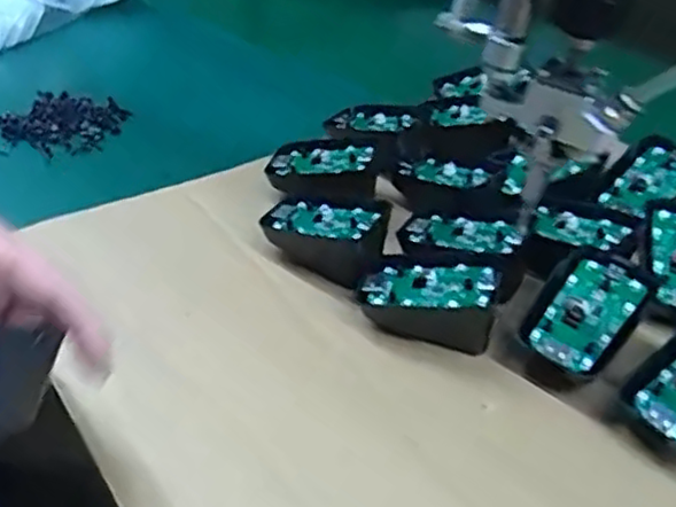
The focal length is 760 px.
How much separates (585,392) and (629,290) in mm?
54

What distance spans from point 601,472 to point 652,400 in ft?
0.127

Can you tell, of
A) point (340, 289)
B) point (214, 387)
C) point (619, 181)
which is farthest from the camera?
point (619, 181)

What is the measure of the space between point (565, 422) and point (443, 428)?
0.183 ft

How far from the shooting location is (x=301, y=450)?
347 mm

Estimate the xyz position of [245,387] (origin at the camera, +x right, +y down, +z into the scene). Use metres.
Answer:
(-0.046, 0.064, 0.371)

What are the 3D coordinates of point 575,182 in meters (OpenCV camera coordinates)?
(0.140, -0.043, 0.474)

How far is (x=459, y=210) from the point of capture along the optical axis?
0.446 m

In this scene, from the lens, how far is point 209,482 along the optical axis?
0.329 metres

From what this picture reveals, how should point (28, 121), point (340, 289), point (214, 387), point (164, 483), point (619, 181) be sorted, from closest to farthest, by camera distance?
point (164, 483)
point (214, 387)
point (340, 289)
point (619, 181)
point (28, 121)

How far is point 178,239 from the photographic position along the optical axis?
446 millimetres

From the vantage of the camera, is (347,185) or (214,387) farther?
(347,185)

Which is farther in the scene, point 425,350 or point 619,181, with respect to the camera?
point 619,181

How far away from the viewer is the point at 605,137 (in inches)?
12.19

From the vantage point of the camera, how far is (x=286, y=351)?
0.389m

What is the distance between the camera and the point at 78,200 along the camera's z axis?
0.476 metres

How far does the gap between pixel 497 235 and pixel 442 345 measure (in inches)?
2.79

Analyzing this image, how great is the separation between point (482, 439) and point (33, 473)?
0.359 metres

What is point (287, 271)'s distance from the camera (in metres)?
0.435

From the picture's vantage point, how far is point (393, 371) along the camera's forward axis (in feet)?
1.272

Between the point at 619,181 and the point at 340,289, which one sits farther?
the point at 619,181

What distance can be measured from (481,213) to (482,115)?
116mm

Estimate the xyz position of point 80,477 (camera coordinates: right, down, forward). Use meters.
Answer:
(-0.193, 0.168, 0.563)
